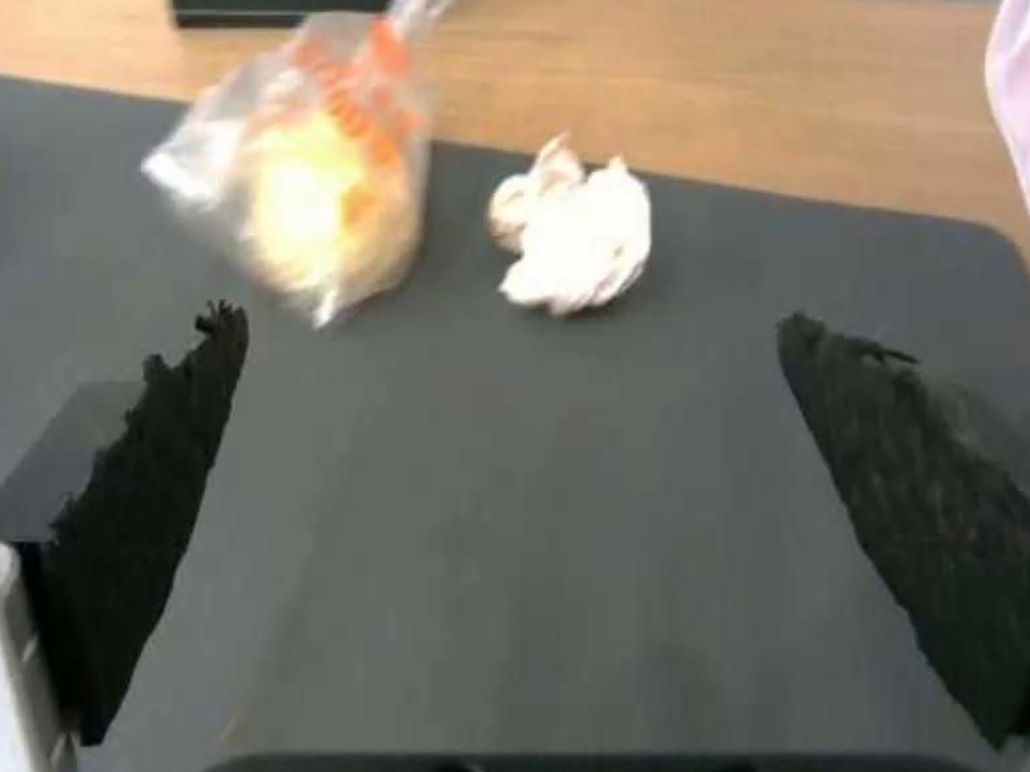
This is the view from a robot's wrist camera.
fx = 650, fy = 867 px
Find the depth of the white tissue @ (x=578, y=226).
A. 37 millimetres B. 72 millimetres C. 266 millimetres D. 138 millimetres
C
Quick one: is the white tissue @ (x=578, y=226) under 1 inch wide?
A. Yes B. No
B
